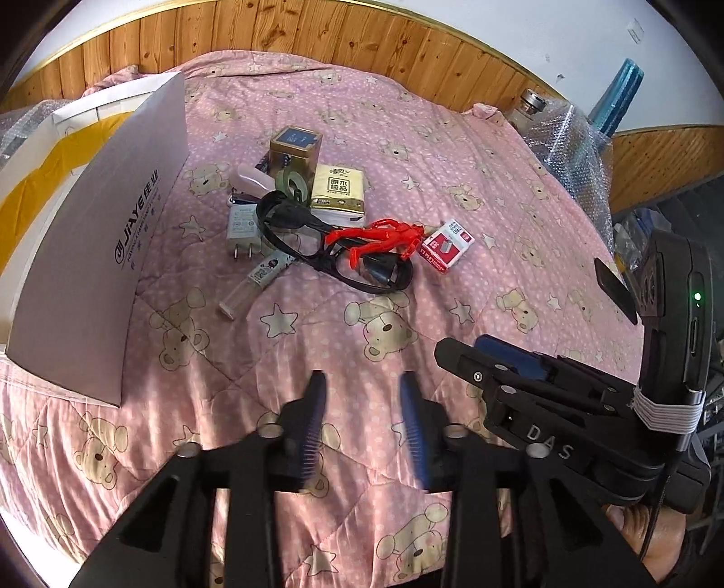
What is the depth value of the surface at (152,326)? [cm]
Roughly 17.4 cm
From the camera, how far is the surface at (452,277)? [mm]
Roughly 280 mm
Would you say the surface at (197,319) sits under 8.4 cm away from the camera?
No
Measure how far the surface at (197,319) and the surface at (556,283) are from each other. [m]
Roughly 0.445 m
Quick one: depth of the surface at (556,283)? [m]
Roughly 0.340 m
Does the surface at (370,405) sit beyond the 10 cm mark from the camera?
Yes
